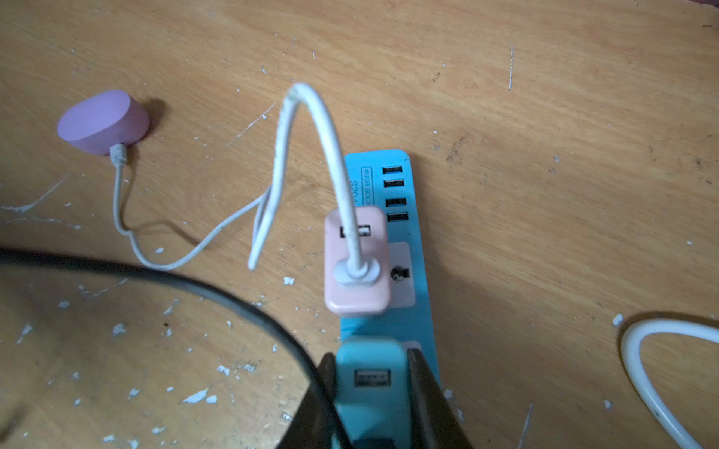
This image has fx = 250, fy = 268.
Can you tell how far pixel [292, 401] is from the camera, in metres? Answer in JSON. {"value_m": 0.149}
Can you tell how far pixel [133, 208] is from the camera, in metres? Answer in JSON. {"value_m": 0.202}
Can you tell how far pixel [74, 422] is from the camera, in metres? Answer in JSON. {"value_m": 0.153}
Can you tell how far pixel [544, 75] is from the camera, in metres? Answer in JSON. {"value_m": 0.225}
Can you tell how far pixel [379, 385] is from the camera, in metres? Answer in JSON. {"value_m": 0.080}
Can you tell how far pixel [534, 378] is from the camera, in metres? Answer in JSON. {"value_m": 0.144}
